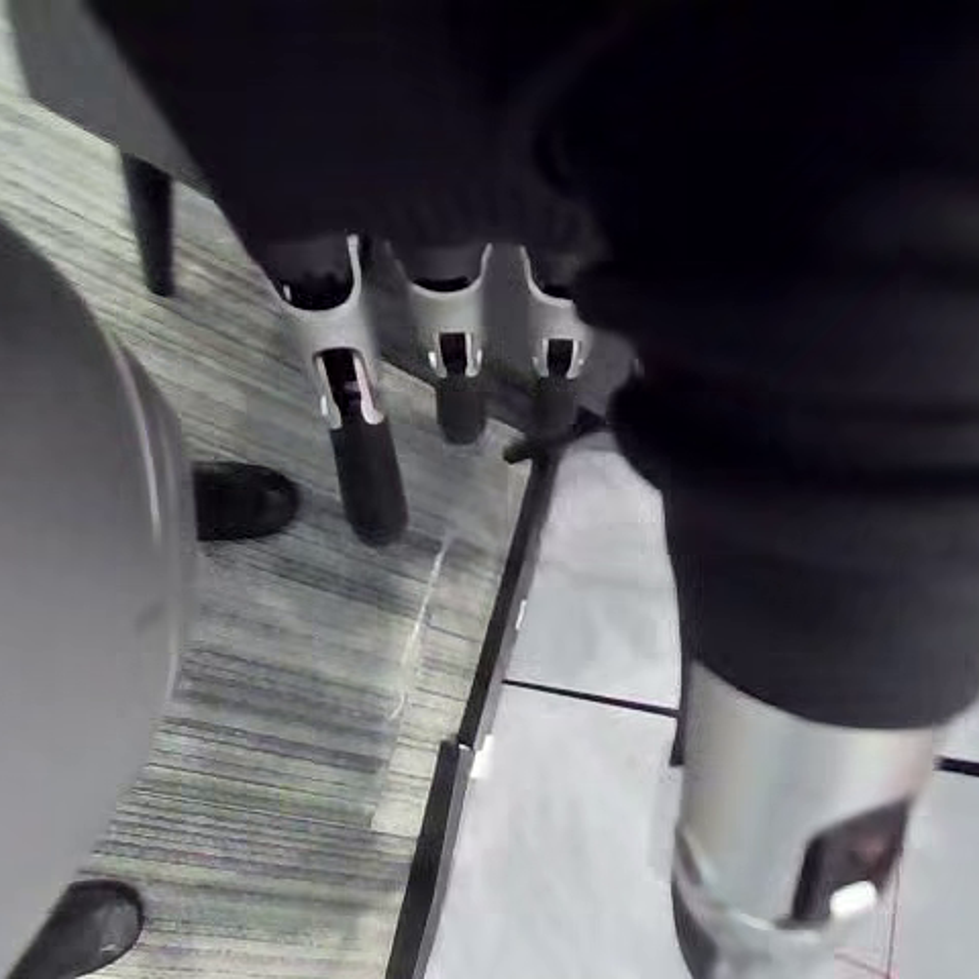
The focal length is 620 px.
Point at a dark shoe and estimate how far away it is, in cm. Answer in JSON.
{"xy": [247, 500], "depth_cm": 57.0}
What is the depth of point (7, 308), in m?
0.105
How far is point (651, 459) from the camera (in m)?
0.078
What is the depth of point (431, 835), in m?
0.630
